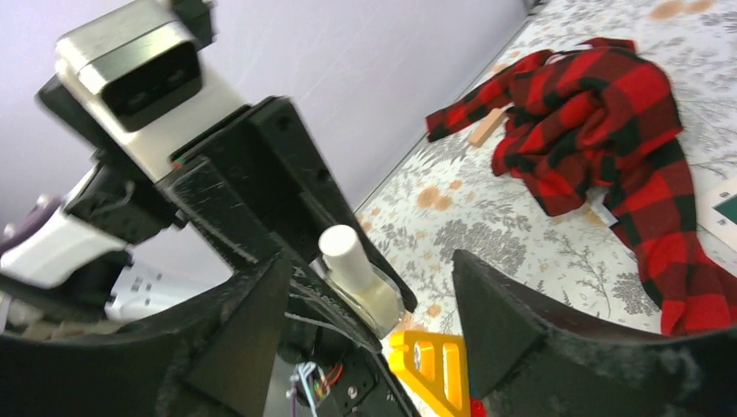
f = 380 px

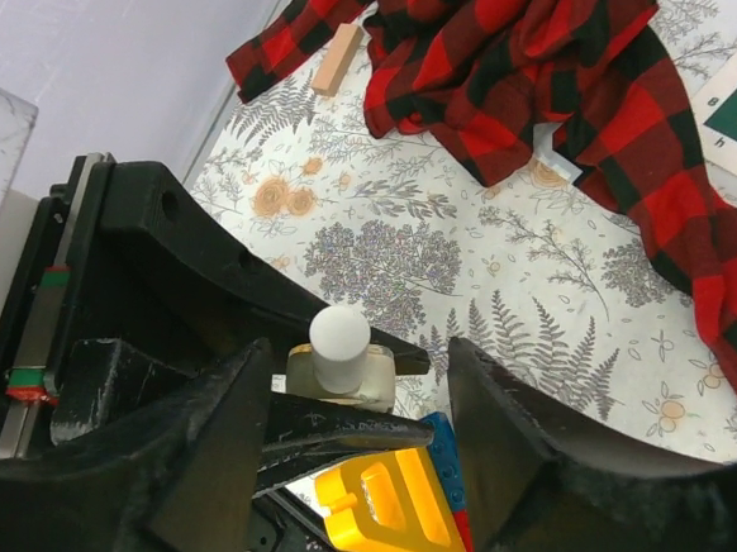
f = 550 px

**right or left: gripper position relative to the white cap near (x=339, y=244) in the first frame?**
Right

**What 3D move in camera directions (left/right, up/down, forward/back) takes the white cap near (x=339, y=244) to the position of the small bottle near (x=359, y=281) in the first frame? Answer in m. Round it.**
Right 0.01m, then down 0.02m, then forward 0.01m

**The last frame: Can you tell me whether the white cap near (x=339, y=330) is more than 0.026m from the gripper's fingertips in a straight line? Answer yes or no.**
No

